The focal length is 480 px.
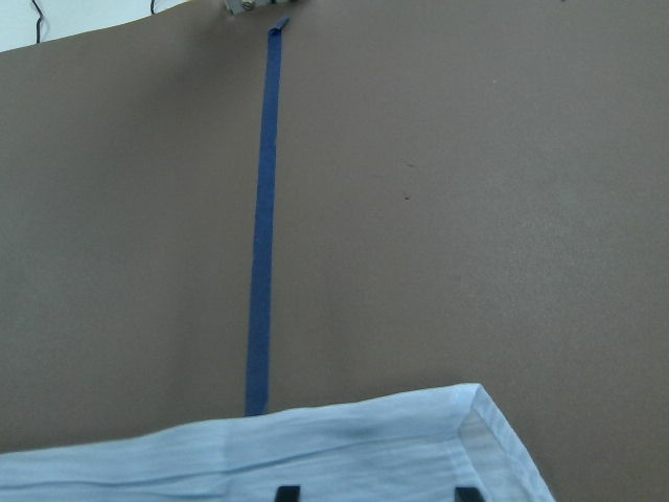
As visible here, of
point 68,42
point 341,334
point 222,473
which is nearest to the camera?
point 222,473

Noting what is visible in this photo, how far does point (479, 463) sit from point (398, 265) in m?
0.088

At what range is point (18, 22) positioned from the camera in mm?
667

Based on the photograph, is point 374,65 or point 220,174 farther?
point 374,65

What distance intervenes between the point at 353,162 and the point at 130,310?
0.137 m

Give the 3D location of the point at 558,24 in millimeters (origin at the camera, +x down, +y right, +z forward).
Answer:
(-135, 133, 288)

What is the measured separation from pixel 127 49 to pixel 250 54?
4.25 inches

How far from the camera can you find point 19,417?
0.218 metres

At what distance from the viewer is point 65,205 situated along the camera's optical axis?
28.8 cm

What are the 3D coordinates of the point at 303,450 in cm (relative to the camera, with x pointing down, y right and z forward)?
(7.6, -1.2, 18.3)

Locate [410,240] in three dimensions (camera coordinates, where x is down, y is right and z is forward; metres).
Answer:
(-0.004, 0.035, 0.228)

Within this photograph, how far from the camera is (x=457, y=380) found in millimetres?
190

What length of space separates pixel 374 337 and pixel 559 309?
0.076 m

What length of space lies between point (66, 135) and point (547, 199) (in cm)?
30.2

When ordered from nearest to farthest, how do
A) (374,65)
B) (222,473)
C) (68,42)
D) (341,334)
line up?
(222,473) < (341,334) < (374,65) < (68,42)

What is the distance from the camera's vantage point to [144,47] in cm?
36.4

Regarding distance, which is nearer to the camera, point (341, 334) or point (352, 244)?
point (341, 334)

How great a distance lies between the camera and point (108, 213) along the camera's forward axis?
0.277 meters

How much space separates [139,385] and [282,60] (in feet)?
0.725

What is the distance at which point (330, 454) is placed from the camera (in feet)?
0.594

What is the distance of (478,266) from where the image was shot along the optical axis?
0.214 metres

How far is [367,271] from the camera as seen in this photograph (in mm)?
223

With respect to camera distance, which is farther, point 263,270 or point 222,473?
point 263,270
